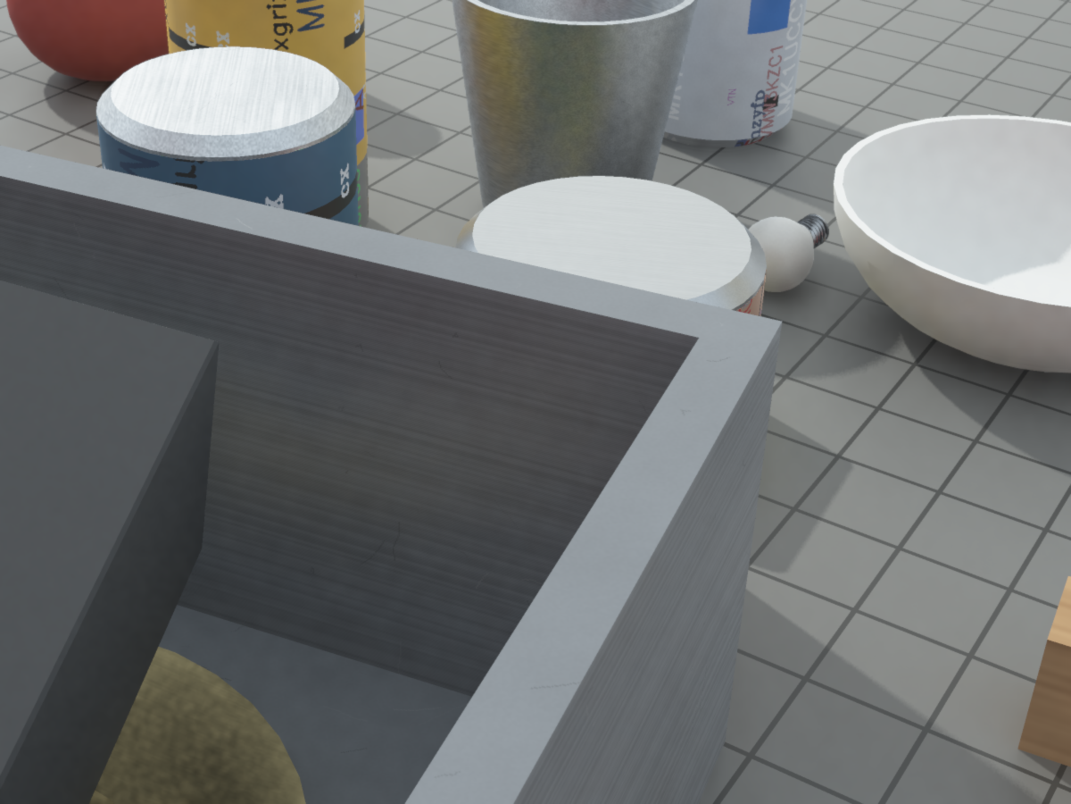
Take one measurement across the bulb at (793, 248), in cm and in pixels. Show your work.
Physical size ≈ 2.3 cm
Opposite edges: (786, 218), (802, 281)
Size in the image = sqrt((802 - 786)^2 + (281 - 218)^2) = 65 px
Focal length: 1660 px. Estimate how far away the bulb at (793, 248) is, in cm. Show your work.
Distance = focal length * physical size / size in the image = 1660 * 2.3 / 65 = 58.7 cm
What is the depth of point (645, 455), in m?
0.300
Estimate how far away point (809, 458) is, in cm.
51.1
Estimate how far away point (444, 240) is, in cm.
62.2
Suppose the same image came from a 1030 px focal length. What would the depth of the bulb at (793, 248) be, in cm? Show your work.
Distance = focal length * physical size / size in the image = 1030 * 2.3 / 65 = 36.4 cm
